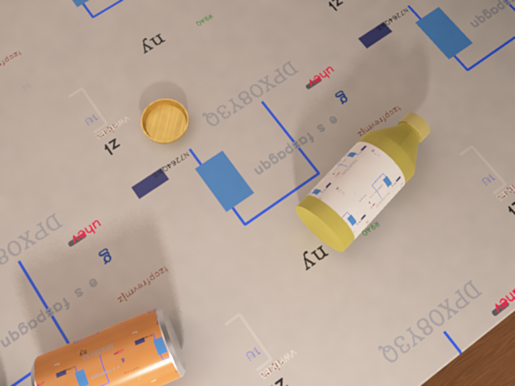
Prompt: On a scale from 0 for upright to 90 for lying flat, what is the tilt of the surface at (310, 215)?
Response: 1°

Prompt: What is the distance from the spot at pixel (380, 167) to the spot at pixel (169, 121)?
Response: 23 centimeters

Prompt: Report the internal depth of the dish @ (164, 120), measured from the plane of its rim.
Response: 1 centimeter

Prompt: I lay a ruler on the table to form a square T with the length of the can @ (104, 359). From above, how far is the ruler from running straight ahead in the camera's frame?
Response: 22°

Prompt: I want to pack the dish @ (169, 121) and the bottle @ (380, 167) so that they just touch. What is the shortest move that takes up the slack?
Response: 15 centimeters

